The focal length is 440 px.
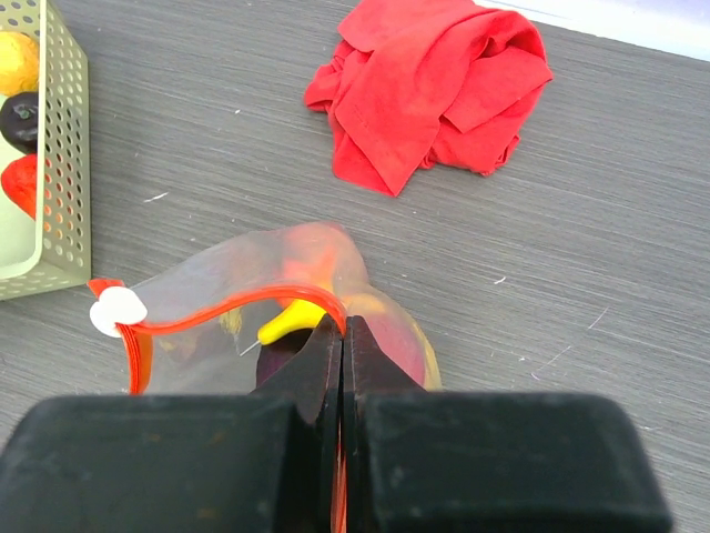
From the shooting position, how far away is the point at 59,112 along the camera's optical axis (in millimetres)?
392

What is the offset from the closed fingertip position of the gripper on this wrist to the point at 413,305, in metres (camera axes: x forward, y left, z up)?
(0.246, -0.060, -0.013)

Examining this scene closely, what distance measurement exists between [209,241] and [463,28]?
0.290m

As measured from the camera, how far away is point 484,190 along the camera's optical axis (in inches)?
16.80

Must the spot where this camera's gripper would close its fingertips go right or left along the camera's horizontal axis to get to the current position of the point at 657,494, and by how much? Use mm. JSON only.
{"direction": "right", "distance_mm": 24}

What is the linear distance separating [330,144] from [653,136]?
33.1cm

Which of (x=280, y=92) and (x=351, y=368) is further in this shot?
(x=280, y=92)

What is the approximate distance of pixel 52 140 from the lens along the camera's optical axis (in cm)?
37.1

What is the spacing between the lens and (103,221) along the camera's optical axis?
42.5 centimetres

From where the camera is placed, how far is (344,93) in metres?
0.379

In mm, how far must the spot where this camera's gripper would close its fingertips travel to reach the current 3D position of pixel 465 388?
260

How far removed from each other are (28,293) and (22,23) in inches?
10.81

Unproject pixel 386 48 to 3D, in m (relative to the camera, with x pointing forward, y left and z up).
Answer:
(0.353, -0.031, 0.182)

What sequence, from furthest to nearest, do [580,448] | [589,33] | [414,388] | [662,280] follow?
[589,33], [662,280], [414,388], [580,448]

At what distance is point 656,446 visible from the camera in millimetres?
357

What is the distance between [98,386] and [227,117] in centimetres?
29.0

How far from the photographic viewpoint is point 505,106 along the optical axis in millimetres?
372

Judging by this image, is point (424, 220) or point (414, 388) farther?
point (424, 220)

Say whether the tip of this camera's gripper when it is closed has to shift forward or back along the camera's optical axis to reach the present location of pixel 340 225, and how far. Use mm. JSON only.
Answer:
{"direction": "forward", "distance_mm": 269}

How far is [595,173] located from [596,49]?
0.154 meters

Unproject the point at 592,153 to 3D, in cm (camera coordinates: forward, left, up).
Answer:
(43.6, -24.6, 11.9)

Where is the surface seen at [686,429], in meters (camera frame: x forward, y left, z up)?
(0.361, -0.282, -0.132)

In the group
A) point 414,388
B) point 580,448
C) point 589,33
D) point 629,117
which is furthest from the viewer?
point 589,33

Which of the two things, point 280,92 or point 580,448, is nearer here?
point 580,448

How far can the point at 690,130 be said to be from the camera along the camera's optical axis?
44.1cm

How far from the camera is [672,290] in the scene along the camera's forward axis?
0.395 m

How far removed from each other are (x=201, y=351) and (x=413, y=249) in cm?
22.2
